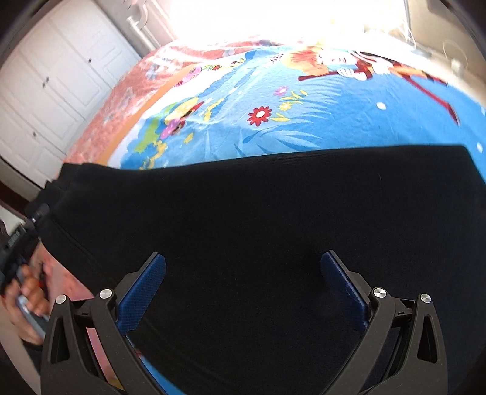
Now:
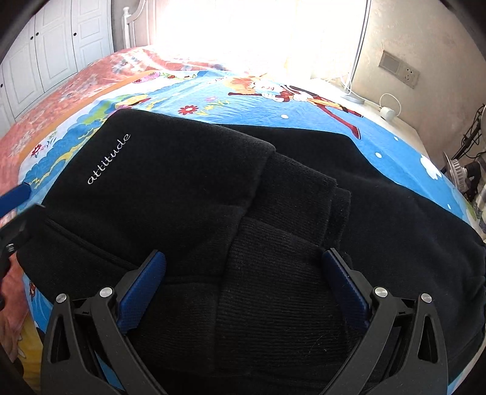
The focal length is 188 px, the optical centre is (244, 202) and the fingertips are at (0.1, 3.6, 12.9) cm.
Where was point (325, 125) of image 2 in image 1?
[425, 110]
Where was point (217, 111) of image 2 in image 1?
[298, 111]
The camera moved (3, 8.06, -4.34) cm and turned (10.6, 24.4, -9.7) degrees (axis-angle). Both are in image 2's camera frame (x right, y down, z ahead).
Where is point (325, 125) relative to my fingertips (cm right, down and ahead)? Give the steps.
In image 1: (425, 110)
Lens distortion: too large to triangulate
Depth ≈ 27.5 cm
Right of the camera ≈ 13.6 cm
Down from the camera ≈ -12.9 cm
Offset = (right, down, depth) − fingertips = (13.6, -12.9, 27.5) − (0.1, 3.6, 12.9) = (13.5, -16.5, 14.6) cm
Would closing now pinch that exact spot? no
